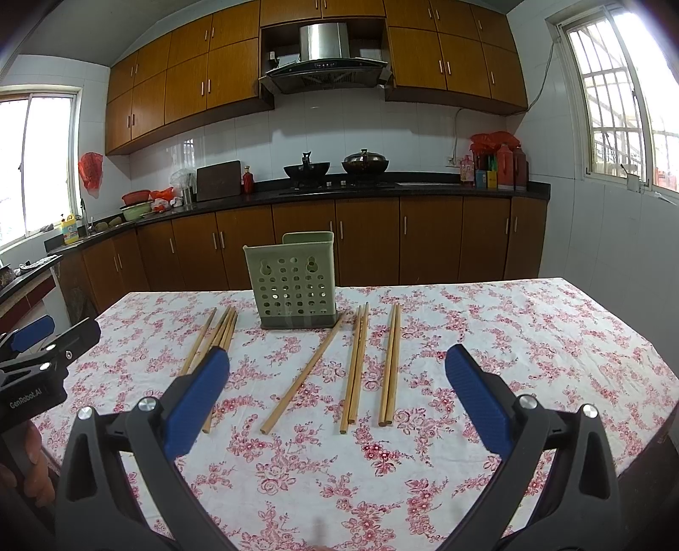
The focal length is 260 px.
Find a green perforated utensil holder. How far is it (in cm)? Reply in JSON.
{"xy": [295, 282], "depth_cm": 39.2}
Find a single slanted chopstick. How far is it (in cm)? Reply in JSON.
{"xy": [304, 375], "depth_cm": 31.4}
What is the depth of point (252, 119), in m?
1.797
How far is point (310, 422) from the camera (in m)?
0.246
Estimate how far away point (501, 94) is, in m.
1.317
